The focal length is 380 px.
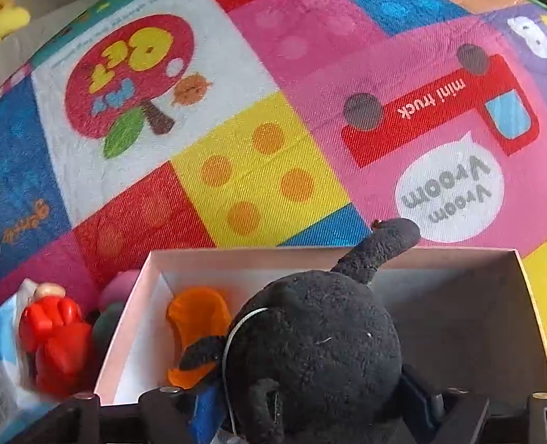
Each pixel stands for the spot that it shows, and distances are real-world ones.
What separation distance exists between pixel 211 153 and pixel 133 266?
99 mm

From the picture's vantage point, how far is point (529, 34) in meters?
0.265

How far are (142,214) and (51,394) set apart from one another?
0.471 feet

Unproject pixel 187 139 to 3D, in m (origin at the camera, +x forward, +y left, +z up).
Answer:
(0.285, 0.065, 0.063)

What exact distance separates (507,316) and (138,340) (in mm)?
186

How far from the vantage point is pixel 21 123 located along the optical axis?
1.033 ft

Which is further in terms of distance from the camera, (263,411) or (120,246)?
(120,246)

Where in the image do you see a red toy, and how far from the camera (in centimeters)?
(57, 343), 19.8 centimeters

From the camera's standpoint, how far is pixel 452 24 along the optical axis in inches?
10.83

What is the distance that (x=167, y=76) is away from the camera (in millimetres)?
299

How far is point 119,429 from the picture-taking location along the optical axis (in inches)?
3.06

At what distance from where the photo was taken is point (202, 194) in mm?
277

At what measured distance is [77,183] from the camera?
0.292 metres

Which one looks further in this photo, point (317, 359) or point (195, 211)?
point (195, 211)

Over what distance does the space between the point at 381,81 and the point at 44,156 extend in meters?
0.286

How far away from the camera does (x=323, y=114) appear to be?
0.272m

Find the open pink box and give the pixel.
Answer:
(523,292)

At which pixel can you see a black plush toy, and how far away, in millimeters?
(313, 364), 102 millimeters

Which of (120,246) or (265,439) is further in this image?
(120,246)

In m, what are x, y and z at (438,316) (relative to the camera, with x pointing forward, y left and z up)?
(0.196, -0.091, -0.051)
